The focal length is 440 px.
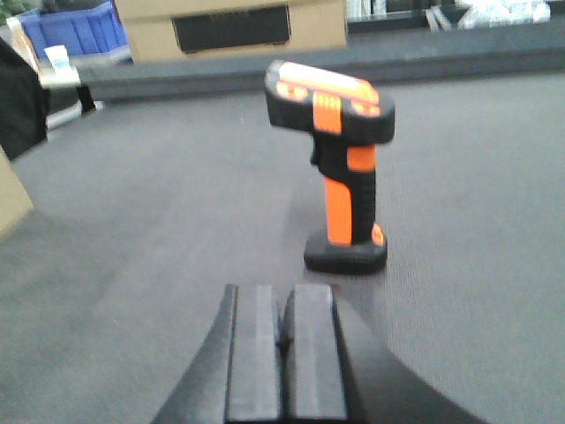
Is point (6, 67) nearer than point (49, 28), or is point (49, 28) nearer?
point (6, 67)

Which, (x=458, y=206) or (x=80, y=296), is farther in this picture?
(x=458, y=206)

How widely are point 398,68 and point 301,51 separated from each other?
0.195 m

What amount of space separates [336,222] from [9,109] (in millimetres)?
940

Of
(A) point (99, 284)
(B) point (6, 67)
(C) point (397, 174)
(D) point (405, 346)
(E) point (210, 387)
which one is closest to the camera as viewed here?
(E) point (210, 387)

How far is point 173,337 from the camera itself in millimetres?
362

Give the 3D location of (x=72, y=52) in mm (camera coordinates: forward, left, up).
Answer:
(1669, 801, 549)

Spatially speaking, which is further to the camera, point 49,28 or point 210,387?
point 49,28

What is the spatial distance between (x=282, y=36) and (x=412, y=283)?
681 millimetres

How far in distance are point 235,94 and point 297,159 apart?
1.256 ft

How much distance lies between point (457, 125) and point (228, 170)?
349 millimetres

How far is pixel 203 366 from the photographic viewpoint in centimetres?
8.4

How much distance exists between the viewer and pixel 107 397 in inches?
12.58

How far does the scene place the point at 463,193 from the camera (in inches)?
19.65

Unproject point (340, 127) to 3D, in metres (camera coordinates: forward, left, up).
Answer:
(0.325, -0.041, 0.052)

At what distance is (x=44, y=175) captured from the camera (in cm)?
69.9

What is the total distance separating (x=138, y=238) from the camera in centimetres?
50.0

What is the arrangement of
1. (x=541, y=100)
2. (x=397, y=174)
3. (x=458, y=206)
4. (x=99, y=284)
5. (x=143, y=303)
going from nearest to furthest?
(x=143, y=303) < (x=99, y=284) < (x=458, y=206) < (x=397, y=174) < (x=541, y=100)

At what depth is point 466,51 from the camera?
2.720 feet

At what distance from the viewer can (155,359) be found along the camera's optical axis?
1.131 ft

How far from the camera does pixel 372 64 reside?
87.1cm

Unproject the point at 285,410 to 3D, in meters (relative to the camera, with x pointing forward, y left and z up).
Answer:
(0.076, 0.000, -0.037)

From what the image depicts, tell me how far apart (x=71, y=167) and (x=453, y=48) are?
70.9 centimetres
